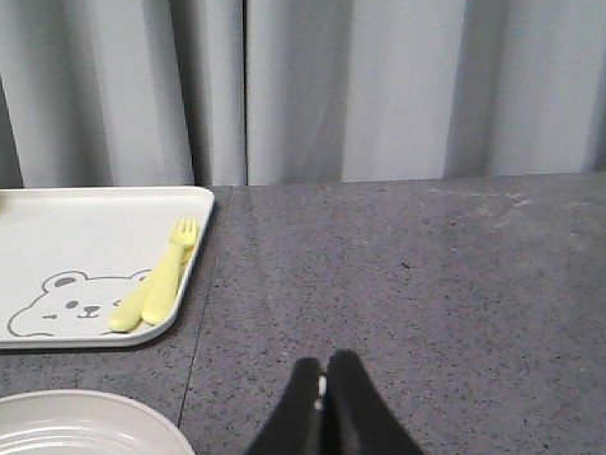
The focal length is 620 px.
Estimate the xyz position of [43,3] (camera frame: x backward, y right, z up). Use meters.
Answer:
(-0.653, -0.263, 0.228)

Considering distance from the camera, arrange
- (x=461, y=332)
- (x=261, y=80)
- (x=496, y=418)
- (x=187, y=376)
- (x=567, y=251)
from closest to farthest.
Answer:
1. (x=496, y=418)
2. (x=187, y=376)
3. (x=461, y=332)
4. (x=567, y=251)
5. (x=261, y=80)

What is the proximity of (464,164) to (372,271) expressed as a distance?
26.5cm

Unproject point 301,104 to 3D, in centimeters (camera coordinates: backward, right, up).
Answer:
(-70.2, -0.1, 13.7)

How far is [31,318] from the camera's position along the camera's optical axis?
491 millimetres

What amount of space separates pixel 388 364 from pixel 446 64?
1.220 ft

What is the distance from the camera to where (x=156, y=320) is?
46.9 centimetres

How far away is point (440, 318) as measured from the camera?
481 mm

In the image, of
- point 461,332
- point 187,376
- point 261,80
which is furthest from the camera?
point 261,80

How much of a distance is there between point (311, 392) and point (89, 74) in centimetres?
66.5

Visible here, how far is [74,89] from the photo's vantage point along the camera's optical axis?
27.64 inches

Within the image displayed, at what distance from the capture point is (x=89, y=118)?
28.20 inches

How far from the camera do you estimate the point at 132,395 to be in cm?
41.6

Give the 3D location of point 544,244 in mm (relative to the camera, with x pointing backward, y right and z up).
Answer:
(-580, 226, -16)

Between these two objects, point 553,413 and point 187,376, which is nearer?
point 553,413

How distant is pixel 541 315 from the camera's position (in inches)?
18.92

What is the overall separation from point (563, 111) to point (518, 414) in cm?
44.1

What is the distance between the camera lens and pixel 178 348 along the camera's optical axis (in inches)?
18.00

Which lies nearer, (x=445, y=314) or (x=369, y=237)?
(x=445, y=314)

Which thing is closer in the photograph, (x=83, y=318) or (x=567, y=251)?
(x=83, y=318)

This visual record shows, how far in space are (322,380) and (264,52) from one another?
23.31 inches

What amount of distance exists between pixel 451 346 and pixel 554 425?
9.2 cm

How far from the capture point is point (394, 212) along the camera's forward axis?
0.65 meters
